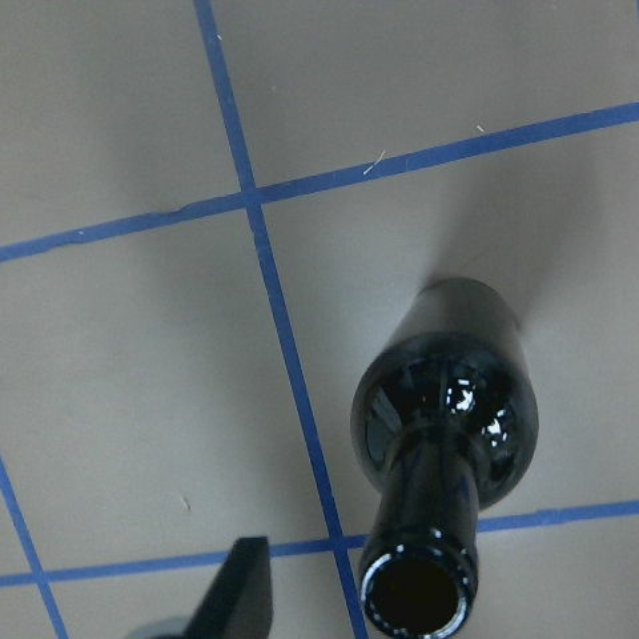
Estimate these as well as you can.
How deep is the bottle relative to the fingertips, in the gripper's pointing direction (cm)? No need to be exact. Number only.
5
